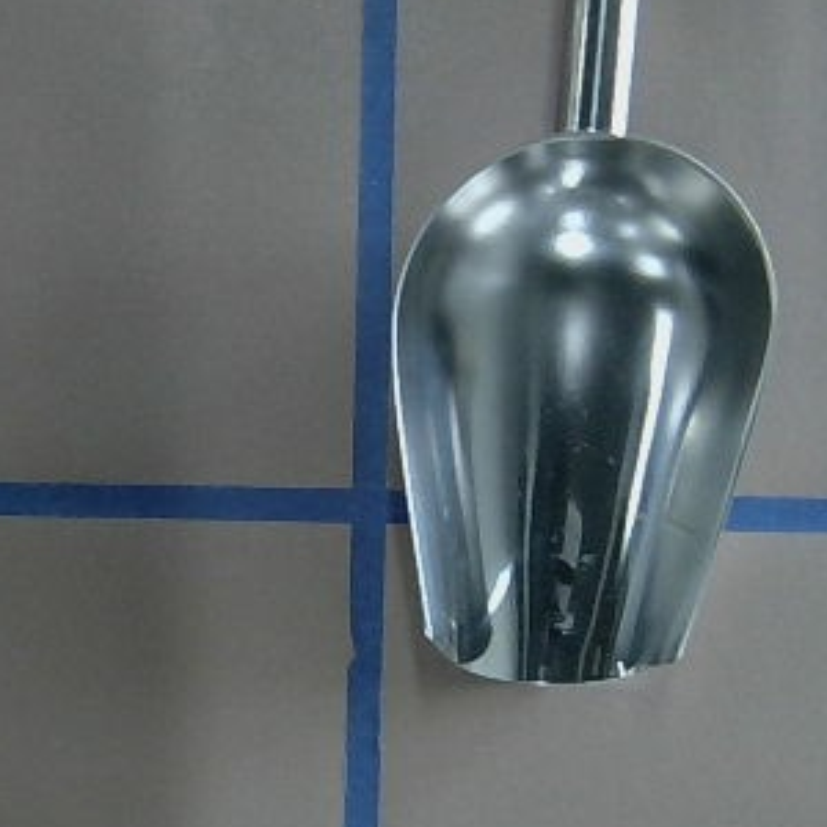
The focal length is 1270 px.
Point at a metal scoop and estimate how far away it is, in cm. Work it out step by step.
Pixel: (583, 293)
Edges: (419, 237), (771, 305)
Apparent size = sqrt((771 - 419)**2 + (305 - 237)**2) = 359 px
Physical size ~ 9.1 cm
Depth = focal length * physical size / apparent size = 1270 * 9.1 / 359 = 32.2 cm
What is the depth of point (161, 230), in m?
0.377
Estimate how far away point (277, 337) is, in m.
0.374
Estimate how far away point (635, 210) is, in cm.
32.3
